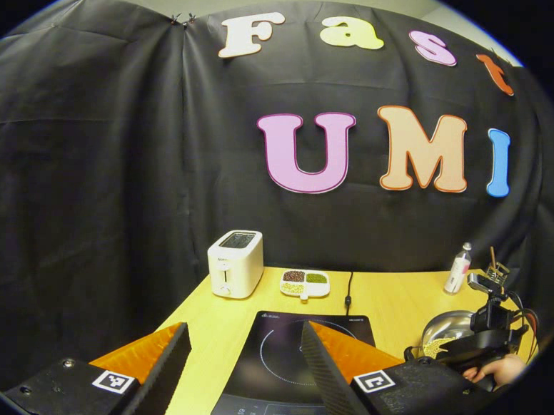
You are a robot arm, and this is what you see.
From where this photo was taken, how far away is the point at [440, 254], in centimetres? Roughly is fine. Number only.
67
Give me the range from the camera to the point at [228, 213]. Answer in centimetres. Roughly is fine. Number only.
84
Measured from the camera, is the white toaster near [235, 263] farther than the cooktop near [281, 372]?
yep
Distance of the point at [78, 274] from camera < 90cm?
yep
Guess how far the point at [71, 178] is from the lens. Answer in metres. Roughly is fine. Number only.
0.38
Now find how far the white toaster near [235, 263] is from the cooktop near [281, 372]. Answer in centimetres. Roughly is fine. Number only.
34
